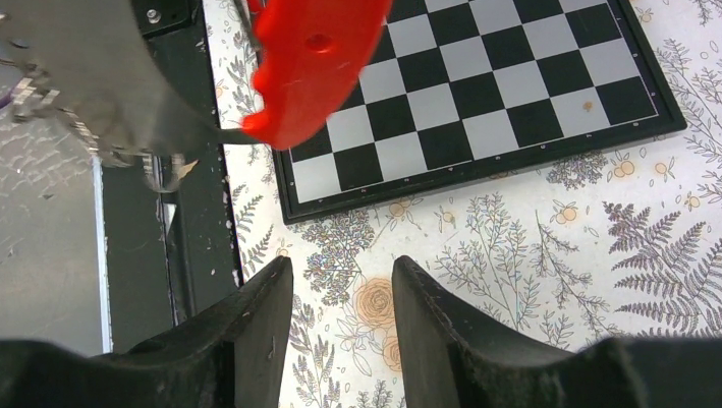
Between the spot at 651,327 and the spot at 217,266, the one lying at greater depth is the spot at 217,266.
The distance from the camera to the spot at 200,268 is 375 millimetres.
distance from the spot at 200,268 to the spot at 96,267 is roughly 101 millimetres
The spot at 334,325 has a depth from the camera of 350 millimetres.
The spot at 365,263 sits 360 millimetres from the camera.
